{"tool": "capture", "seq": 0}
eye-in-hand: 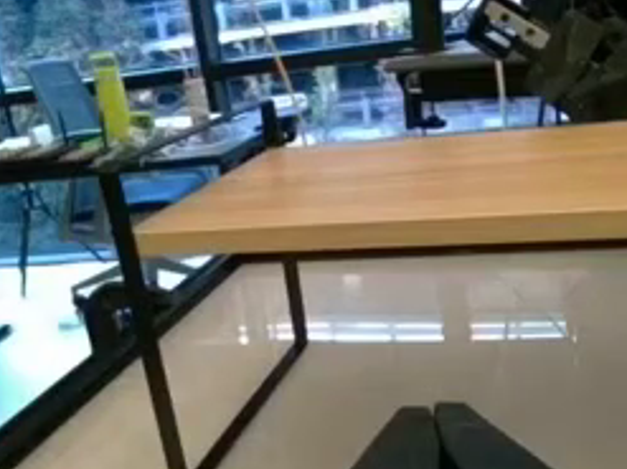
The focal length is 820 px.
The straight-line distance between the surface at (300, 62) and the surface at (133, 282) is 3.21 meters.
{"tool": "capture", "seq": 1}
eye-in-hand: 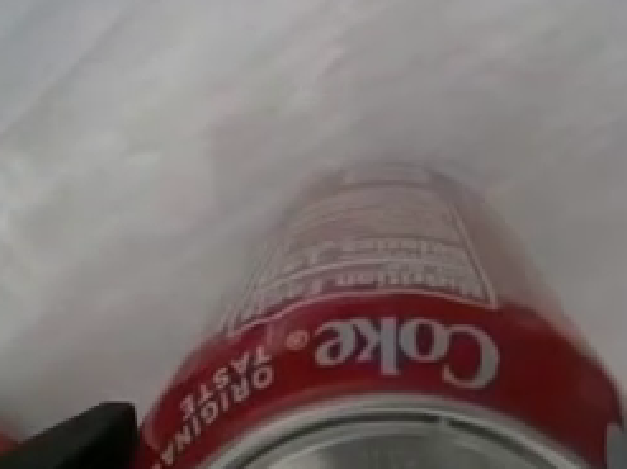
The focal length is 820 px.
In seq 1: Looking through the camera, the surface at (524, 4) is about 0.18 meters away.
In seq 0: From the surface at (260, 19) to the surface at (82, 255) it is 1.37 meters.
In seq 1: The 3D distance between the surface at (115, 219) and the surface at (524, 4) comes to 0.11 meters.
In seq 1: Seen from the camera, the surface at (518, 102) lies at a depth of 0.19 meters.
